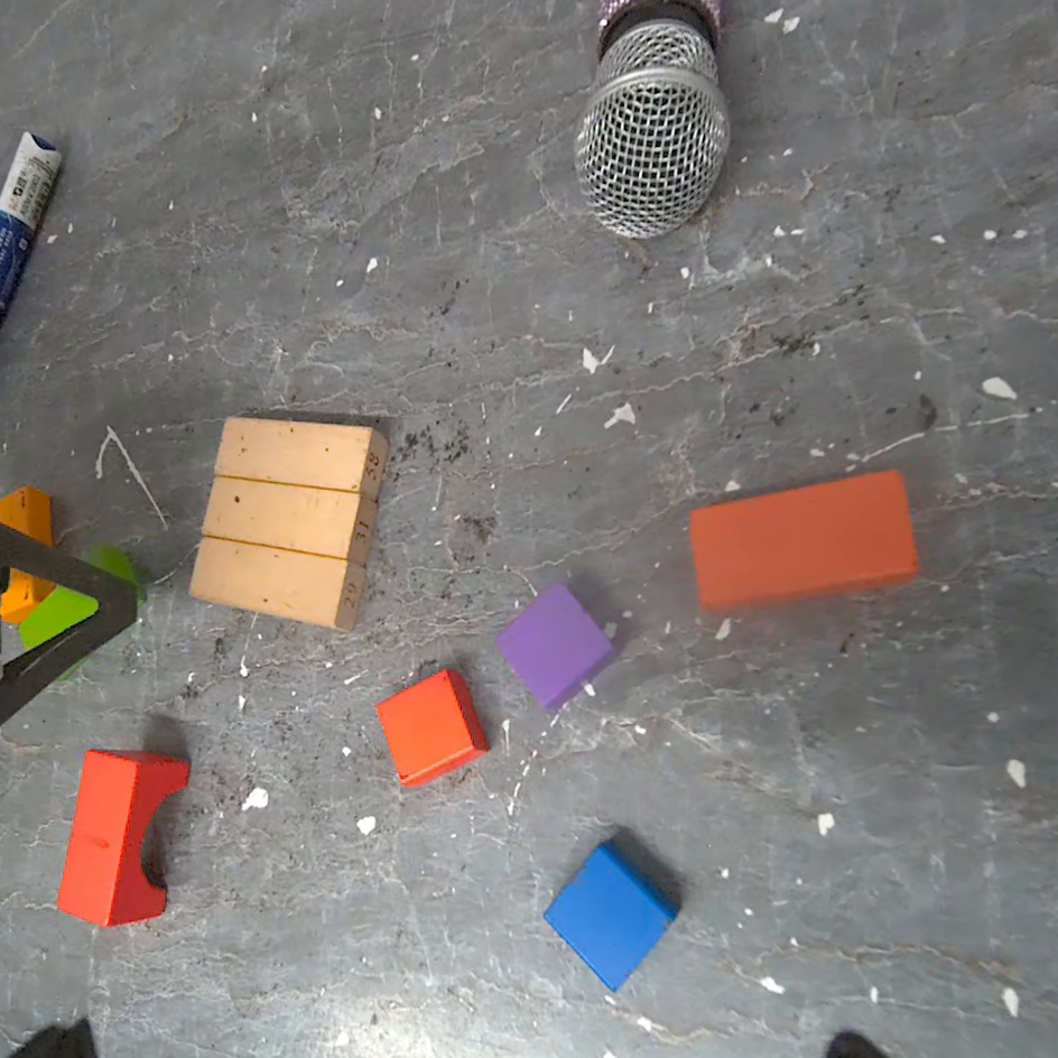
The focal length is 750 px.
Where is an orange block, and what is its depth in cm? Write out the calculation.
Pixel: (808, 541)
Edge pixels: (794, 490), (811, 596)
Apparent span = sqrt((811 - 794)^2 + (596 - 490)^2) = 107 px
True span: about 3.1 cm
Depth = focal length * true span / apparent span = 750 * 3.1 / 107 = 21.7 cm
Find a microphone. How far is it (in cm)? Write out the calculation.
Pixel: (651, 145)
Edge pixels: (588, 99), (724, 99)
Apparent span = 724 - 588 = 136 px
True span: about 4.2 cm
Depth = focal length * true span / apparent span = 750 * 4.2 / 136 = 23.2 cm
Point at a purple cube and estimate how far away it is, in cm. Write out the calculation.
Pixel: (554, 644)
Edge pixels: (523, 610), (585, 681)
Apparent span = sqrt((585 - 523)^2 + (681 - 610)^2) = 94 px
True span: about 3.1 cm
Depth = focal length * true span / apparent span = 750 * 3.1 / 94 = 24.7 cm
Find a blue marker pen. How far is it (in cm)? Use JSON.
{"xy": [31, 177], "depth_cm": 40.8}
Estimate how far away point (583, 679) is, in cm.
25.1
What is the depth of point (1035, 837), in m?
0.204
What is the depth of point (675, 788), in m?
0.243
